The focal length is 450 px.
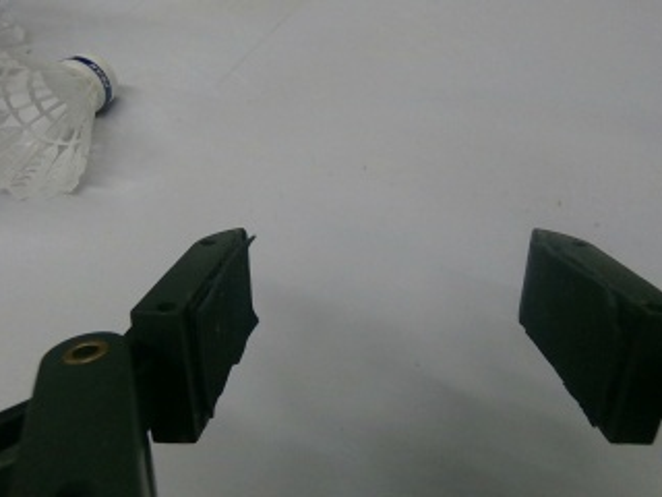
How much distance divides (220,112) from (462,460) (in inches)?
7.15

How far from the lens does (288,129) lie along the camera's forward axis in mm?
202

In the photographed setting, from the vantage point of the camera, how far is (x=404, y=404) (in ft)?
0.390

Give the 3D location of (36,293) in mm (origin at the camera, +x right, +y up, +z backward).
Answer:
(-103, -16, -161)

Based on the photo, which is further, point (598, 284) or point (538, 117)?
point (538, 117)

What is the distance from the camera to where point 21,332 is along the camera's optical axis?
15.1 cm

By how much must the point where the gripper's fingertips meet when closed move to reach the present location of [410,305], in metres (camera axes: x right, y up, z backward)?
(0.011, -0.011, -0.026)

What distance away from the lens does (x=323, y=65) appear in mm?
234

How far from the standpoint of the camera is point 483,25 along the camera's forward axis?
0.239 m

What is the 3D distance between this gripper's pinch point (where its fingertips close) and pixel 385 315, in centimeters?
2.8

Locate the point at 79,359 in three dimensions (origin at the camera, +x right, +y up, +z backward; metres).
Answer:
(-0.036, -0.016, -0.066)

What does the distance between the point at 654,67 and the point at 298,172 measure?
17.0 cm

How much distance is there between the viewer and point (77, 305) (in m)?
0.155

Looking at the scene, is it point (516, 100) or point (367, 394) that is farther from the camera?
point (516, 100)

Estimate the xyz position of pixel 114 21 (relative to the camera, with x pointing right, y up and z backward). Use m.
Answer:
(-0.143, 0.151, -0.304)

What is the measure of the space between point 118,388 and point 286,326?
81 mm

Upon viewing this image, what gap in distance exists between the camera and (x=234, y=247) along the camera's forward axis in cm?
9.2

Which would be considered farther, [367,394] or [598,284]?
[367,394]

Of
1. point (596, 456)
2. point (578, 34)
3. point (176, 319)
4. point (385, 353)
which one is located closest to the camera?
point (176, 319)

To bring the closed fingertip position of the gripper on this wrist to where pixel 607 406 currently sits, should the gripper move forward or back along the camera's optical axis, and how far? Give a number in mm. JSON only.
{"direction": "back", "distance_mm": 41}

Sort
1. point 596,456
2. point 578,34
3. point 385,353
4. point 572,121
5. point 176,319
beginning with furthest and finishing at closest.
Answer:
1. point 578,34
2. point 572,121
3. point 385,353
4. point 596,456
5. point 176,319

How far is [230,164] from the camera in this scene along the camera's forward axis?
0.192 meters

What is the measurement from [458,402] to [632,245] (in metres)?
0.079

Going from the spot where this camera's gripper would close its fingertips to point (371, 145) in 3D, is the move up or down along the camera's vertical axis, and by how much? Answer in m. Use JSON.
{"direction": "up", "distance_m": 0.049}

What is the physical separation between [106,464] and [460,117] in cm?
18.3

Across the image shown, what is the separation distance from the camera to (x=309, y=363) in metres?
0.130

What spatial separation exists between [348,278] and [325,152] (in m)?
0.066
